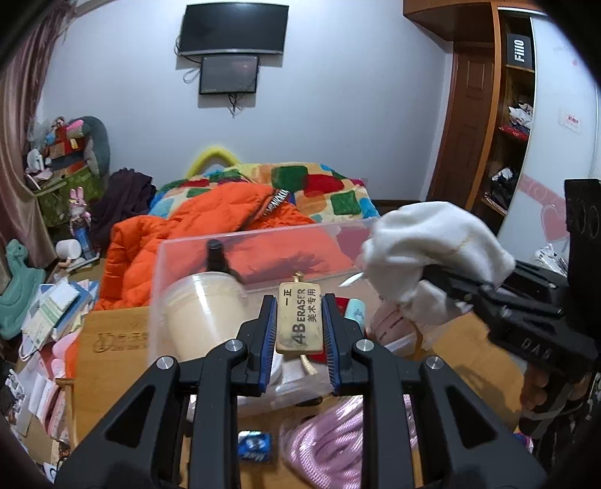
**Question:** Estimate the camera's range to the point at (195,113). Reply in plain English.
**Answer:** The picture puts the point at (195,113) at a depth of 132.5 cm.

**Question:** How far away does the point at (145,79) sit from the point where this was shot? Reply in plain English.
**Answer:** The camera's distance to the point at (145,79) comes out to 102.8 cm.

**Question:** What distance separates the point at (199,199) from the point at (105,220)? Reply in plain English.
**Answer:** Taking depth into account, the point at (199,199) and the point at (105,220) are 64.8 cm apart.

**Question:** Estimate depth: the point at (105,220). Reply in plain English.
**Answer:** The distance between the lens and the point at (105,220) is 64.9 cm.

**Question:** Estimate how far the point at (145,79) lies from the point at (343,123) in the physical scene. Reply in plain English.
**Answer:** The Euclidean distance from the point at (343,123) to the point at (145,79) measures 159.2 cm.

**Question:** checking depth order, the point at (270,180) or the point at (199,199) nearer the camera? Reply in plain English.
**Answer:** Between the point at (270,180) and the point at (199,199), the lens is nearest to the point at (199,199).

